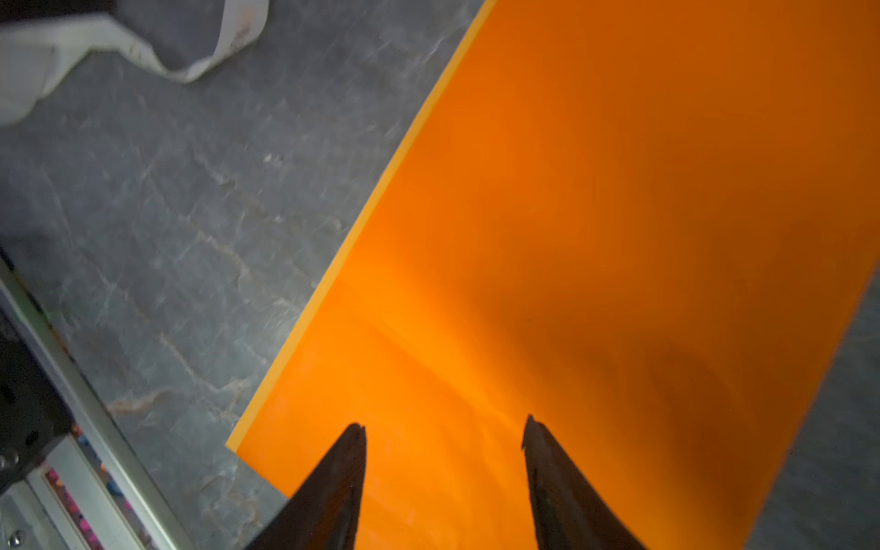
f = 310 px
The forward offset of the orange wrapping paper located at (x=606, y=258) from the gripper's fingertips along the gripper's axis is 11.8 centimeters.
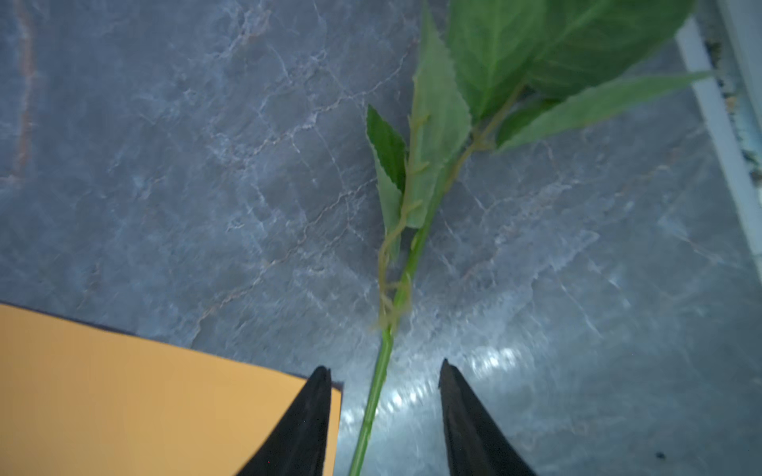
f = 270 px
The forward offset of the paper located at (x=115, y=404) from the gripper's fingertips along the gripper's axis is 3.1 centimeters.
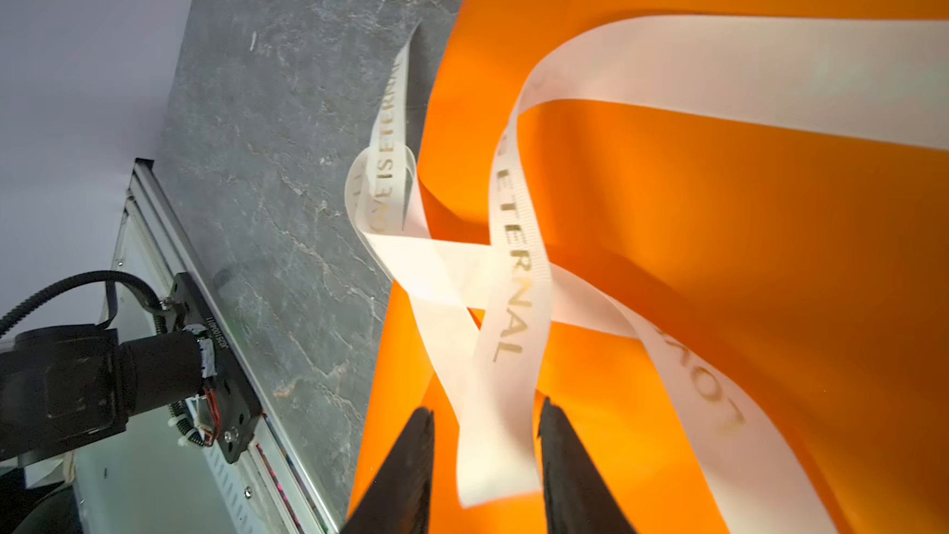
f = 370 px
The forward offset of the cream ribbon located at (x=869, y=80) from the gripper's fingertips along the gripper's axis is 2.9 centimeters.
